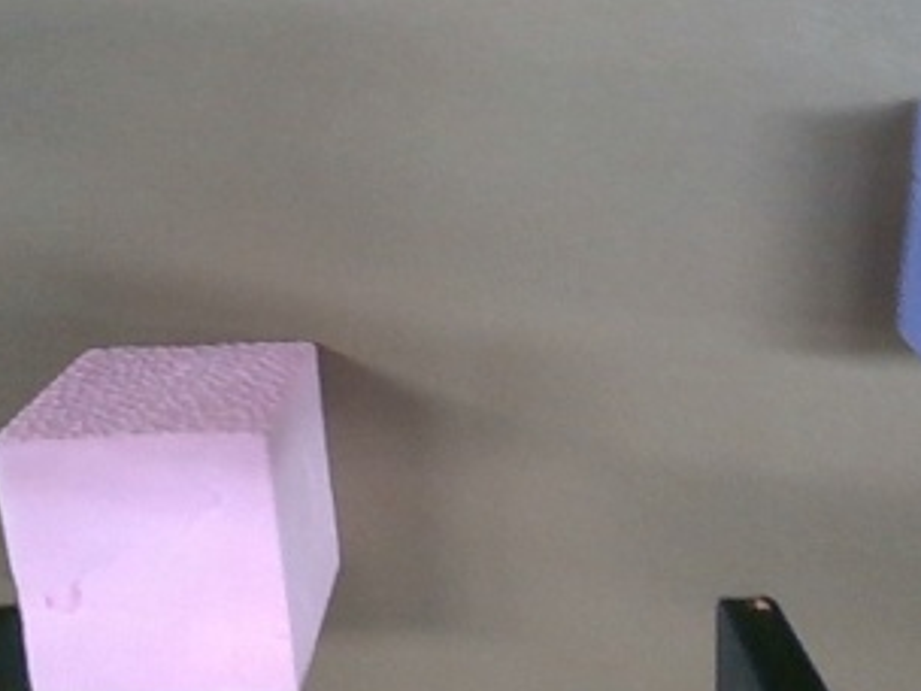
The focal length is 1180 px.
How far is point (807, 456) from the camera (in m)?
0.298
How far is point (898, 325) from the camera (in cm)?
28.6
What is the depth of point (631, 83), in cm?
28.1
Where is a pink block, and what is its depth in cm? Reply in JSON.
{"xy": [165, 474], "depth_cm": 24.4}
